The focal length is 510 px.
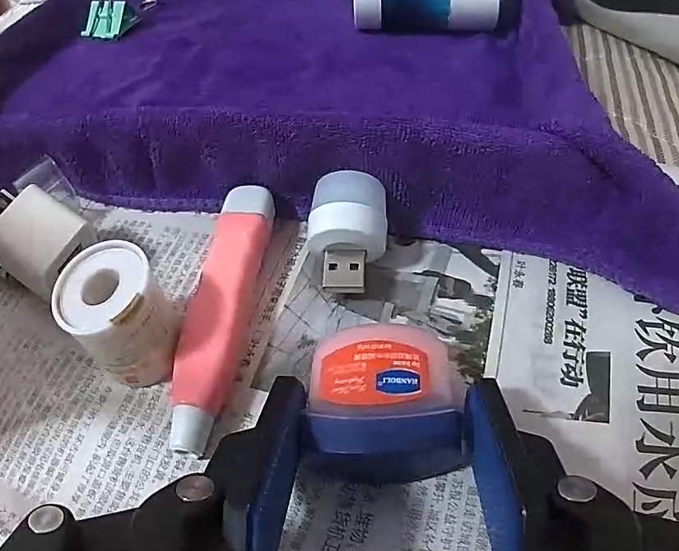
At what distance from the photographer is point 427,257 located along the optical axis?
0.513 feet

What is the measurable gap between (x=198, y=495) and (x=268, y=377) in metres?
0.060

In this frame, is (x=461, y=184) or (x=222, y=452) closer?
(x=222, y=452)

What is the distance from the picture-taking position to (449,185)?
14.3 centimetres

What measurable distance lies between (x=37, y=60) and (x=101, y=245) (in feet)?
0.792

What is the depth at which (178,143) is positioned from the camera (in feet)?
0.515

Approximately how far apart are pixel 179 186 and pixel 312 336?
7.4cm

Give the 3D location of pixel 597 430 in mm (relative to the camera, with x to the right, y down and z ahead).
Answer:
(65, 40, 114)

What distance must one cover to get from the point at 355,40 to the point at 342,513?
0.222m

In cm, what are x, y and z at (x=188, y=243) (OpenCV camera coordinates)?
(-5.2, -1.1, 16.8)

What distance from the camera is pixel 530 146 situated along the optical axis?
129 millimetres

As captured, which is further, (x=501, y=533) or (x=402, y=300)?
(x=402, y=300)

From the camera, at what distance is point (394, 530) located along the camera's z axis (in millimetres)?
105

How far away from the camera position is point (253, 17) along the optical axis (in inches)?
10.89

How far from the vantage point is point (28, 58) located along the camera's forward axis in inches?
10.55

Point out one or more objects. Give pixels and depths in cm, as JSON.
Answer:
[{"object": "white plug adapter", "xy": [34, 232], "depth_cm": 14.0}, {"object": "small white USB lamp", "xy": [346, 223], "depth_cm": 13.9}, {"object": "orange lid", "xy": [380, 403], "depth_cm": 10.6}]

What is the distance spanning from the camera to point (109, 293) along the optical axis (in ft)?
0.412

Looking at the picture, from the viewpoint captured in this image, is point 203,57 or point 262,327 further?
point 203,57
